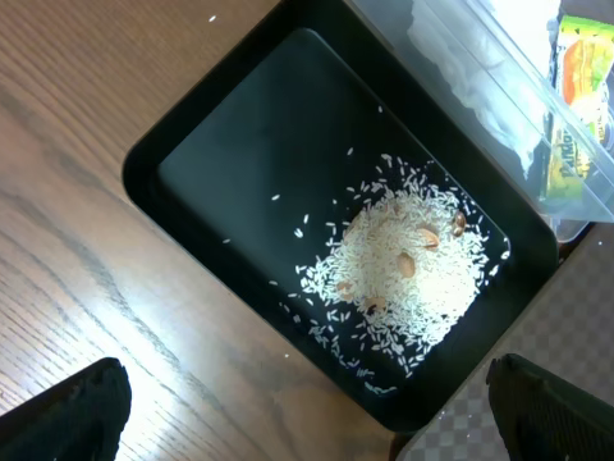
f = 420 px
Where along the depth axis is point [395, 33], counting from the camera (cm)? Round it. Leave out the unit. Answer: 28
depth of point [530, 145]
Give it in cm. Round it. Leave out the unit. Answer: 31
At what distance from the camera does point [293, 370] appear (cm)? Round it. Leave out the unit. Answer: 31
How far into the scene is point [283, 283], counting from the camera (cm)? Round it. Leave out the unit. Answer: 31
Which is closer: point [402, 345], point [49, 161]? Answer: point [49, 161]
